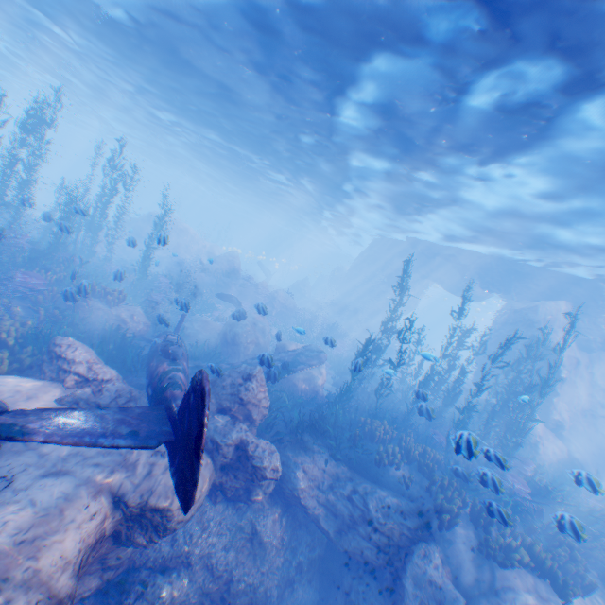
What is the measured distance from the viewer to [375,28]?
8570mm

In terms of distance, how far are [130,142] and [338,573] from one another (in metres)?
52.5

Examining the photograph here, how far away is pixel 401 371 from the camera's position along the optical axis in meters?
19.0

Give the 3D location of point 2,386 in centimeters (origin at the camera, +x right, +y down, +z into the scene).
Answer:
(-662, 184, 667)

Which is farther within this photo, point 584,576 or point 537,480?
point 537,480

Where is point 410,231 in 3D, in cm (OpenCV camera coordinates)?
(975, -643, 2725)

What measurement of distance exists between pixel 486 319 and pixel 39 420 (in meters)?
90.9

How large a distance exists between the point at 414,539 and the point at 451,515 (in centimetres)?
128

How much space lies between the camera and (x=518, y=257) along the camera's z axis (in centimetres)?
2212

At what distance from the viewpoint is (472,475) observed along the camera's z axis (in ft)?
37.0

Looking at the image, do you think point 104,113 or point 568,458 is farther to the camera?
point 104,113

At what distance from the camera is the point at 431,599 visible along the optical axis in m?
7.64

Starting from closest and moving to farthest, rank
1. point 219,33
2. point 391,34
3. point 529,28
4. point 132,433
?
point 132,433, point 529,28, point 391,34, point 219,33

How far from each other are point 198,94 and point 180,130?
1074 cm

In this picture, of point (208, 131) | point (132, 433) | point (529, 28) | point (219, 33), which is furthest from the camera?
point (208, 131)

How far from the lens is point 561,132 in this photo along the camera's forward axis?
9406 mm

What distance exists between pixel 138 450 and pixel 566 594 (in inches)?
446

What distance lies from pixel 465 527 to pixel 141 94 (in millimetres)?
30215

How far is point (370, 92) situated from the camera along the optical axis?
1129 cm

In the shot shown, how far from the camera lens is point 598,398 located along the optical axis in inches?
787

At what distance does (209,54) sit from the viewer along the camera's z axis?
13.3 metres

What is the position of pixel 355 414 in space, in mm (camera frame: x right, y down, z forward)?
(2302, 4829, 13039)

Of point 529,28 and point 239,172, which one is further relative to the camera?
point 239,172
